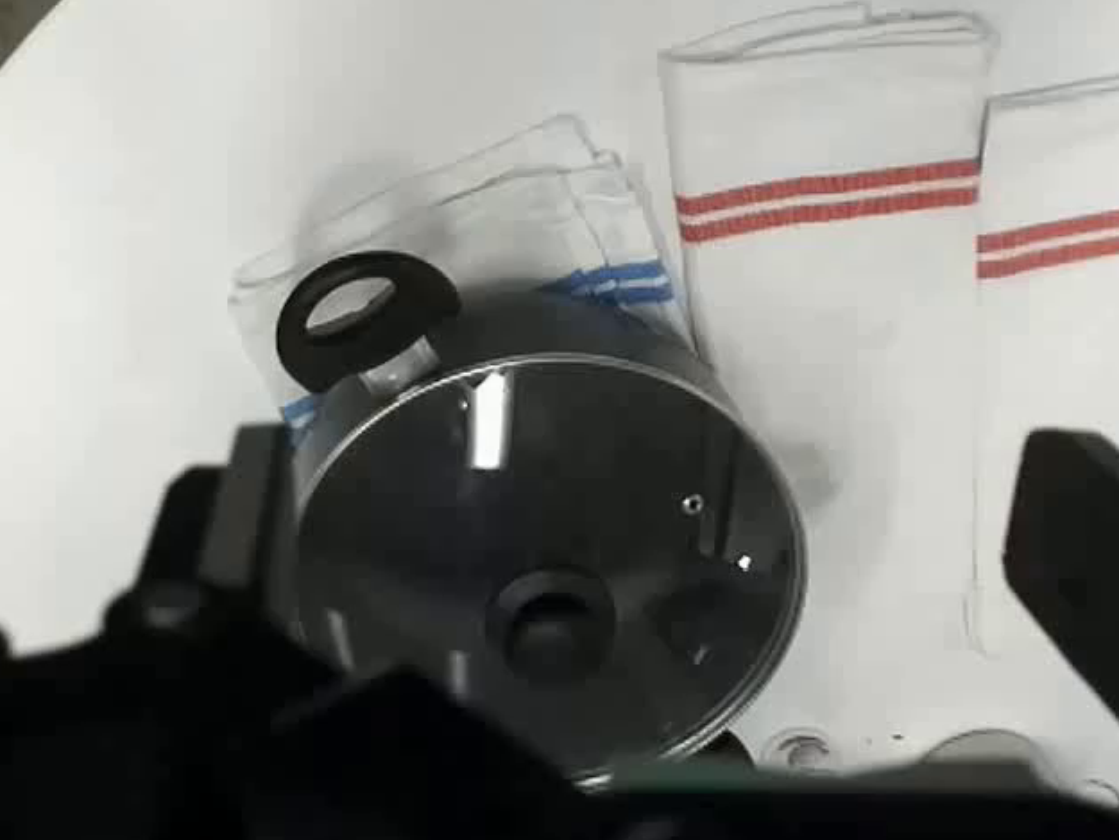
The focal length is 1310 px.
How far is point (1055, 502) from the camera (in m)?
0.15
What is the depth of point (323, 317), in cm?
60.6
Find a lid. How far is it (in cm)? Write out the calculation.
Pixel: (546, 529)
Endpoints: (344, 442), (779, 649)
Size in pixels = √((779 − 344)² + (649 − 442)²) = 482 px
Actual size ≈ 23.3 cm
Distance = focal length × actual size ÷ size in pixels = 1310 × 23.3 ÷ 482 = 63.3 cm
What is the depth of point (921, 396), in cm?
71.3
